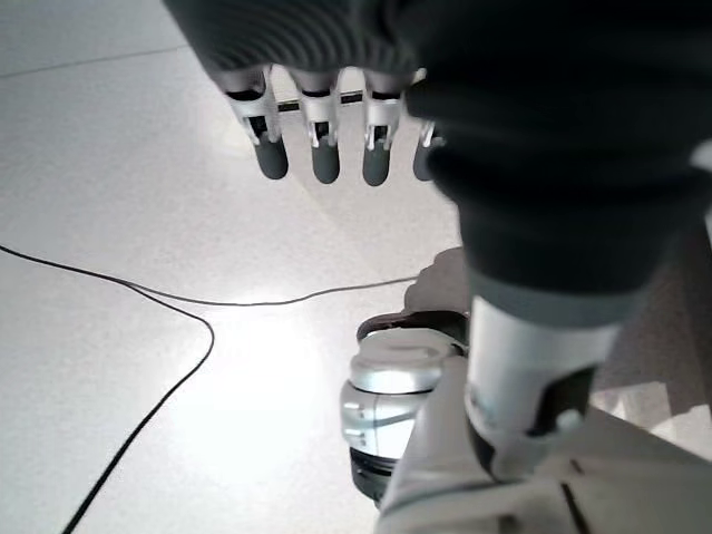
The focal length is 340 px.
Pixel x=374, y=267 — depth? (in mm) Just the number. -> 599
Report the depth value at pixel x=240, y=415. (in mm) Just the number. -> 552
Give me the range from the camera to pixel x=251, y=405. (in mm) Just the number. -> 554
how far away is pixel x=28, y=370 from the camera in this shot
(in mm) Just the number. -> 578
